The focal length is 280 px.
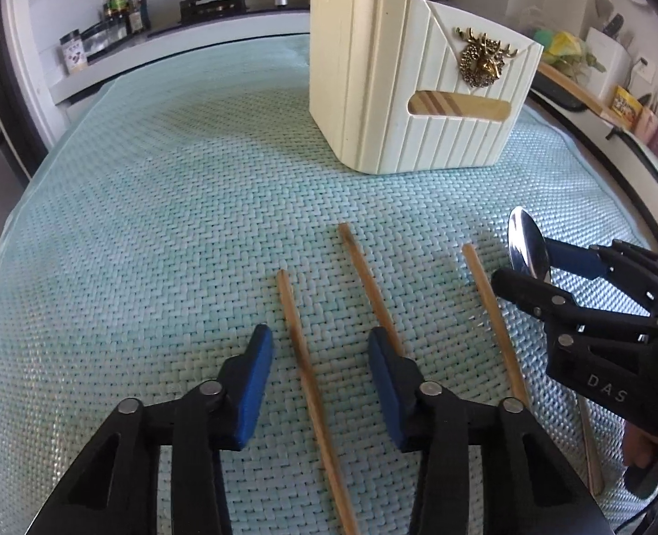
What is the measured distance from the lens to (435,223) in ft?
0.543

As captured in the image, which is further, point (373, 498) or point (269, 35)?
point (269, 35)

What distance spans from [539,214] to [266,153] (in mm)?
226

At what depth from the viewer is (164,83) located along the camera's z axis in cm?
30.5

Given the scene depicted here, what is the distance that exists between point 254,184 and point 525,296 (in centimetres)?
17.4

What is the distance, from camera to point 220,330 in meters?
0.124

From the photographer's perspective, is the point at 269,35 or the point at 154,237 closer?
the point at 154,237

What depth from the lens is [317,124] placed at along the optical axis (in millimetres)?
217

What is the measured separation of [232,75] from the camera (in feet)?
0.995

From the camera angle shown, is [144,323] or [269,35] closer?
[144,323]

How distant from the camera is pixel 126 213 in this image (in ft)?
0.531

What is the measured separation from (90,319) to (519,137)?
0.433m

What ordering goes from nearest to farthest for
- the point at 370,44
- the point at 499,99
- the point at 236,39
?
the point at 370,44 → the point at 499,99 → the point at 236,39

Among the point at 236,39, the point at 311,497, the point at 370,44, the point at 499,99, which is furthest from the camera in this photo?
the point at 236,39

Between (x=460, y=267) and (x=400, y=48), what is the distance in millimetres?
125

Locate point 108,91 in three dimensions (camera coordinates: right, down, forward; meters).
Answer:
(-0.401, -0.324, 0.323)

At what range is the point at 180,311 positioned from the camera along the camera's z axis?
0.127 m

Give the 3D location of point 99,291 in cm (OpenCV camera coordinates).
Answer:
(-13.6, 1.5, 12.8)

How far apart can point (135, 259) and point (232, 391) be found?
11.7cm

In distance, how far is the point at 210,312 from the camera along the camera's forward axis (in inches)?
5.06

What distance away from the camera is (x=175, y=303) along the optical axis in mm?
129

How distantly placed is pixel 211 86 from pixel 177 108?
0.212 ft

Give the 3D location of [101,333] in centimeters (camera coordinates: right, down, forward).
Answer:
(-12.4, 3.7, 11.5)
